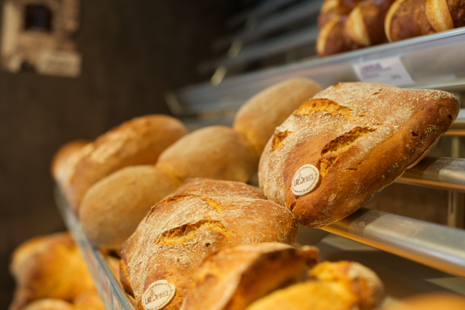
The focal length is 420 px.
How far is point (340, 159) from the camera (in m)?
0.414
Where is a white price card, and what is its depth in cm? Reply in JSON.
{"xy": [383, 71], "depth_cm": 59.9}
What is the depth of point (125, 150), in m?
0.739
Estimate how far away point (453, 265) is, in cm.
33.5
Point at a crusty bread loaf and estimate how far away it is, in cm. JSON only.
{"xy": [350, 146], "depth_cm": 42.0}
